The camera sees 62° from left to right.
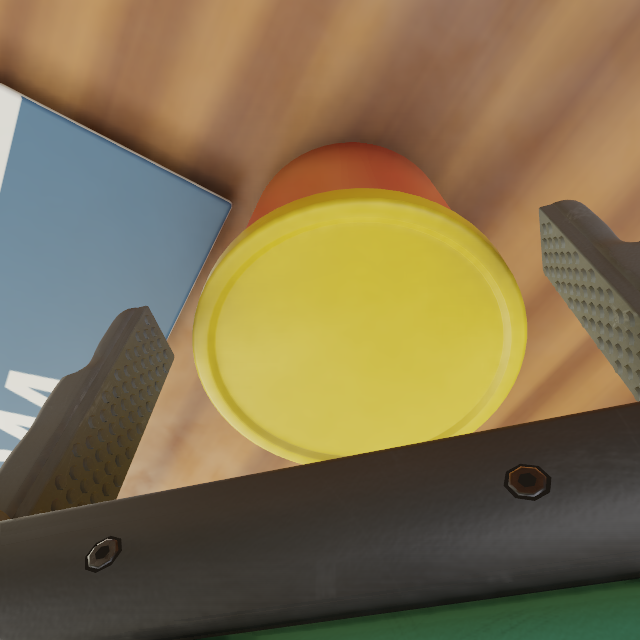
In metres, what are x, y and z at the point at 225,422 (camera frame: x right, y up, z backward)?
(-0.054, -0.059, -0.306)

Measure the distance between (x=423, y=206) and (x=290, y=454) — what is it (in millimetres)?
100

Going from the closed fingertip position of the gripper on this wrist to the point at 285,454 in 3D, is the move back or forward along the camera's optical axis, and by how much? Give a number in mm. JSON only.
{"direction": "forward", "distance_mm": 38}

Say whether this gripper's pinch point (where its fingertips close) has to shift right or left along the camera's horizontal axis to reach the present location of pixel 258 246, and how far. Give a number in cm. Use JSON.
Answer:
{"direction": "left", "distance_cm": 2.3}

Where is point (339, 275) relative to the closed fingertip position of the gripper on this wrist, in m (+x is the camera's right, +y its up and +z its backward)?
(0.000, 0.004, -0.001)

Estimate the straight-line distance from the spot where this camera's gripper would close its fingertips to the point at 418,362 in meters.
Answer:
0.038

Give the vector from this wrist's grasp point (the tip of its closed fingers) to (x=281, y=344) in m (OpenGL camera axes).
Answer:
(-0.018, -0.017, -0.014)

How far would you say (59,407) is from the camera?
12.0cm

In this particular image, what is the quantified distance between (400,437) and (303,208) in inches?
3.59

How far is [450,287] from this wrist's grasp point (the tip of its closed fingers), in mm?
32

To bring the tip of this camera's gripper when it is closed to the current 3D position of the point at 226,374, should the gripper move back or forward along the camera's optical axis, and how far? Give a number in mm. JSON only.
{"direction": "forward", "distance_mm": 21}

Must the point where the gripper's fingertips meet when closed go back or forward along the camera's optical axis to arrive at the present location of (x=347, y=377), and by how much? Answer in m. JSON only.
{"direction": "forward", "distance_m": 0.021}

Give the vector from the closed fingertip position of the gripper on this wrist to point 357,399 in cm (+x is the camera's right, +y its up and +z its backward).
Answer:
(0.7, -3.6, -2.6)

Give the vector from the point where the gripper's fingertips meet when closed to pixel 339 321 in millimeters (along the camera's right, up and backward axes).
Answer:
(0, -10, -9)

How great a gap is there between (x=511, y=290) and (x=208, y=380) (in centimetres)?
9.7

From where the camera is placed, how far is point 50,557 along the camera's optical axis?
0.219 ft

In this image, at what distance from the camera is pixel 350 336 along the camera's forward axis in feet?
0.540

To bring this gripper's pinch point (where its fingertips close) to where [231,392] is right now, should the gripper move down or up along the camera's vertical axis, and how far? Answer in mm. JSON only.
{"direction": "down", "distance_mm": 33}

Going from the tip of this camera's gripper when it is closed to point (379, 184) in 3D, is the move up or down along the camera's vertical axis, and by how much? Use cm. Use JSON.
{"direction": "up", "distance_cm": 3.3}

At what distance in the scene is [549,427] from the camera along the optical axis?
0.203ft
